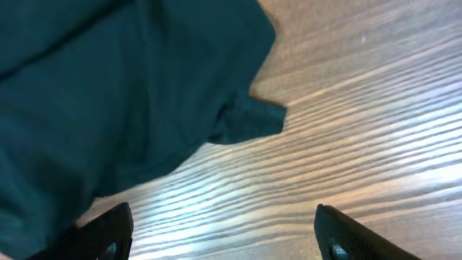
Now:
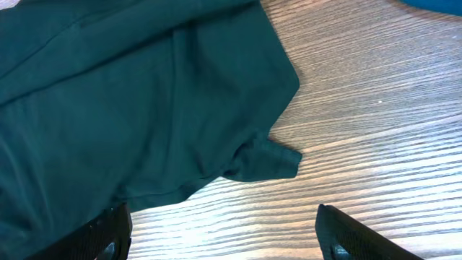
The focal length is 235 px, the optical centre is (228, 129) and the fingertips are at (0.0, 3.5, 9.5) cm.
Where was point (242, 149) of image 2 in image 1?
[224, 111]
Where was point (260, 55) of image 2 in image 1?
[231, 8]
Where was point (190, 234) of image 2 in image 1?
[189, 204]
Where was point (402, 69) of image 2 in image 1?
[382, 2]
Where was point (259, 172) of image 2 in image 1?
[244, 132]
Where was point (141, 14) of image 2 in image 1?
out of view
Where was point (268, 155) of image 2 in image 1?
[251, 114]
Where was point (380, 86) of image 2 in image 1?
[361, 23]
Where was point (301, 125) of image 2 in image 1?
[283, 77]
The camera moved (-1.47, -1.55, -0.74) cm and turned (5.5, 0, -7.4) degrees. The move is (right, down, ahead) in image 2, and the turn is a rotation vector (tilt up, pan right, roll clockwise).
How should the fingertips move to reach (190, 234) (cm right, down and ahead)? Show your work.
In image 1: (189, 204)
Lens distortion: small
With the camera's turn undone = (189, 204) rotated by (-5.5, 0, 7.4) degrees = (176, 224)
Shift in x = 176 - 190 = -14 px
Pixels from centre = 176 - 228 = -52 px
Depth = (focal length * move right - pixels from centre * move ahead) / shift = (235 * (-1.47) - (-52) * (-0.74)) / (-14) = (-345.45 - 38.48) / (-14) = -383.93 / (-14) = 27.4 cm
Right of the camera = (x - centre x) * depth / focal length = (190 - 228) * 27.4 / 235 = -4.4 cm
Down from the camera = (y - centre y) * depth / focal length = (234 - 129) * 27.4 / 235 = 12.2 cm
From the fingertips = (right, down, depth) - fingertips = (-4.4, 12.2, 27.4) - (0.0, 3.5, 9.5) = (-4.4, 8.7, 17.9) cm
If I closed now, would that point be between the fingertips? no
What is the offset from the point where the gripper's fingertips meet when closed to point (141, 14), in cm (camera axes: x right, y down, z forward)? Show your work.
In image 1: out of view, so can't triangulate
Depth: about 22.6 cm
Right of the camera = (x - centre x) * depth / focal length = (141 - 228) * 22.6 / 235 = -8.4 cm
Down from the camera = (y - centre y) * depth / focal length = (14 - 129) * 22.6 / 235 = -11.1 cm
From the fingertips = (right, down, depth) - fingertips = (-8.4, -11.1, 22.6) - (0.0, 3.5, 9.5) = (-8.4, -14.6, 13.1) cm
If I closed now, would that point be between the fingertips? no
